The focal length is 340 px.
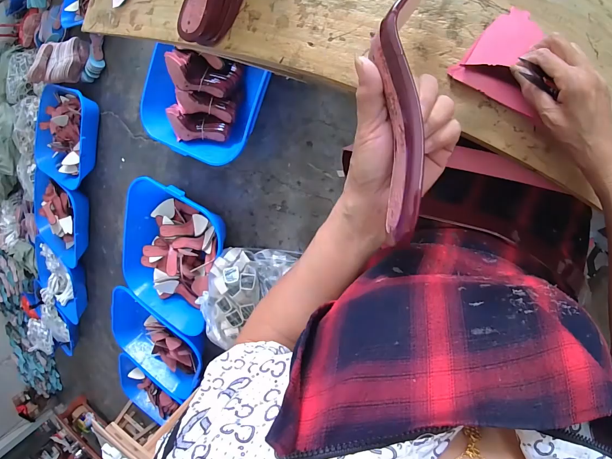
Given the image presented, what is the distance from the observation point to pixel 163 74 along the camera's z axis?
3.374ft

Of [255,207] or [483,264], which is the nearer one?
[483,264]

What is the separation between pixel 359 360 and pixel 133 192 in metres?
1.316

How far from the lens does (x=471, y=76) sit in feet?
0.867

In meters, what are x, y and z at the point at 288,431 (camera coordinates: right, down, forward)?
(-0.011, 0.104, 0.151)

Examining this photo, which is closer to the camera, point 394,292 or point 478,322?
point 478,322

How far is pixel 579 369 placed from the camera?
0.119m

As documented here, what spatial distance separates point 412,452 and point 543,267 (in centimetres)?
34.2

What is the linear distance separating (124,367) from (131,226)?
1057mm

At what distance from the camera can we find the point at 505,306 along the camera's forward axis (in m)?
0.174

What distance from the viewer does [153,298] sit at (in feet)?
4.669

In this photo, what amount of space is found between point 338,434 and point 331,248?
17.4 cm

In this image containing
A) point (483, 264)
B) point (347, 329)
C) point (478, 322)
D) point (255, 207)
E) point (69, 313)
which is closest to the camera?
point (478, 322)

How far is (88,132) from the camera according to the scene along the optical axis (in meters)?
1.314

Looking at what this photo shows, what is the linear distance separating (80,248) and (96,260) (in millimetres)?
163

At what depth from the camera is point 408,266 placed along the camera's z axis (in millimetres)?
285

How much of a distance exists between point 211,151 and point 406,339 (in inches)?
39.17

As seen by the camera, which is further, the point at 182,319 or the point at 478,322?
the point at 182,319

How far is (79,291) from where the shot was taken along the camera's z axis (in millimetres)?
1754

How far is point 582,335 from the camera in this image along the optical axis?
160mm

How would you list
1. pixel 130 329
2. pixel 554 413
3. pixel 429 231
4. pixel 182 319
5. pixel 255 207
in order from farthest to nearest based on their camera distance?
pixel 130 329 → pixel 182 319 → pixel 255 207 → pixel 429 231 → pixel 554 413

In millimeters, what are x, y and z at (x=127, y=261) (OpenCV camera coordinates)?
(-822, 142, 1383)

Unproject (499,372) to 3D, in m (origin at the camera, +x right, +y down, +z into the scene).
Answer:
(0.105, 0.079, 0.150)
